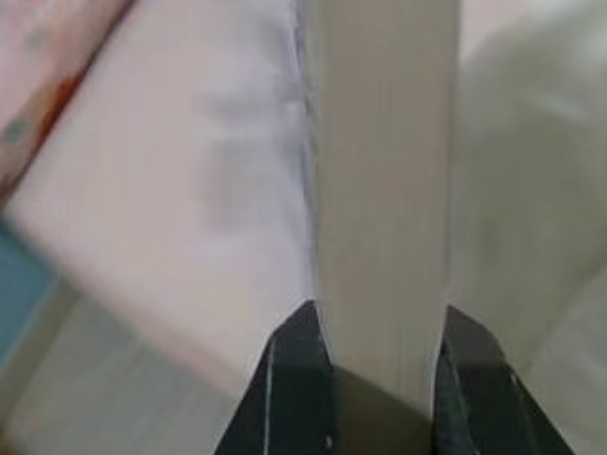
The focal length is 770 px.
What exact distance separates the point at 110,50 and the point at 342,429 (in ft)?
2.83

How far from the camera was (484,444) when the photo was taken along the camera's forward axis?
2.87 inches

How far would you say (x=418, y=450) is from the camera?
8.3 centimetres

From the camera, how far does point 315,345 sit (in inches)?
3.37

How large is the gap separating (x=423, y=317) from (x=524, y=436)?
0.62 inches

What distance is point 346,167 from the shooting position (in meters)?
0.08

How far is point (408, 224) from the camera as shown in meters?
0.08

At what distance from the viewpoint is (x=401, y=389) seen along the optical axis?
8.3 cm

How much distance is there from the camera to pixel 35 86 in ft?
3.21

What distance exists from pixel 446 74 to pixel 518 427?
3.6 cm

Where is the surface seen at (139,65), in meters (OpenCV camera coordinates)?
(-0.178, -0.177, 0.835)

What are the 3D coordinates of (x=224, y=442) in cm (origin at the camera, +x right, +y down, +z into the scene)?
(-0.8, 2.1, 7.5)

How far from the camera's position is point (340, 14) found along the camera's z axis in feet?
0.26

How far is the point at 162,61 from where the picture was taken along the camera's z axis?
82.3 centimetres

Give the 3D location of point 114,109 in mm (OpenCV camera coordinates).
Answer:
(-204, -129, 830)

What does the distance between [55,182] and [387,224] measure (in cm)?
80.0
